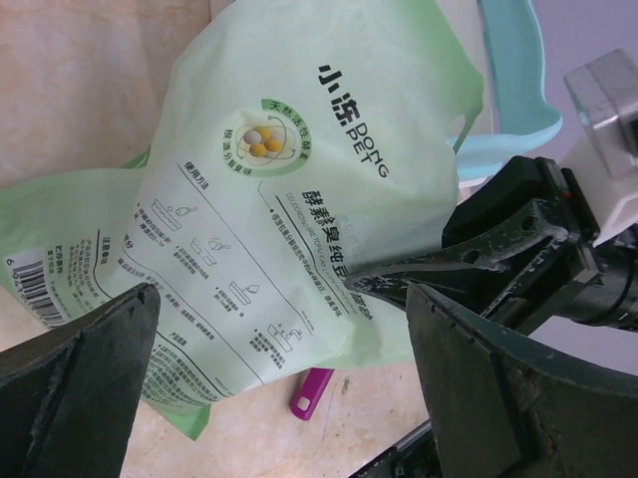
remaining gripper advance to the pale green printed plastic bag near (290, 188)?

About 3.8 inches.

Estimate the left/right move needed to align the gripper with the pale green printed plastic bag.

Right 0.2 inches.

